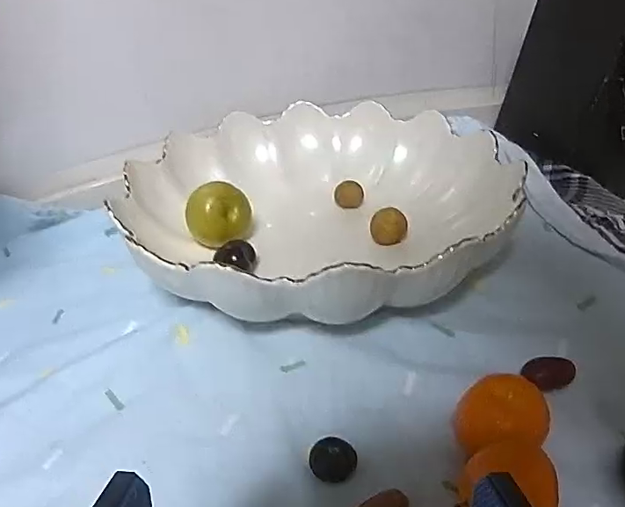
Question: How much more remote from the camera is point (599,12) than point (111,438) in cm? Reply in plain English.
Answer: It's 12.5 centimetres farther away.

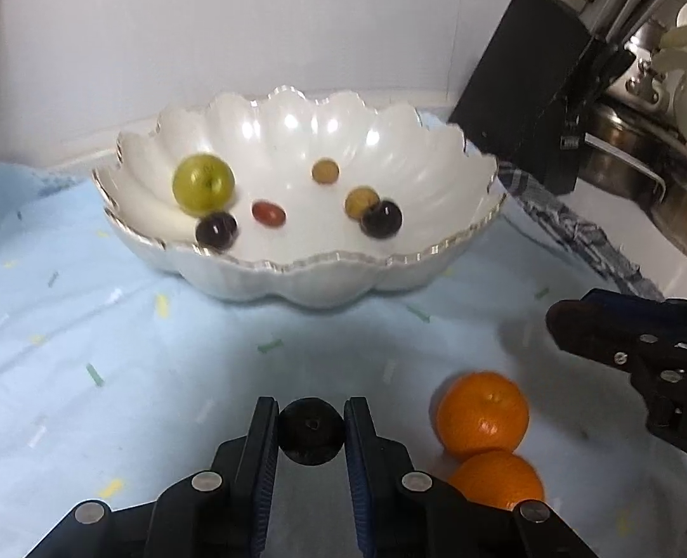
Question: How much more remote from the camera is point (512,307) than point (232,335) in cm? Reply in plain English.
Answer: It's 3.5 centimetres farther away.

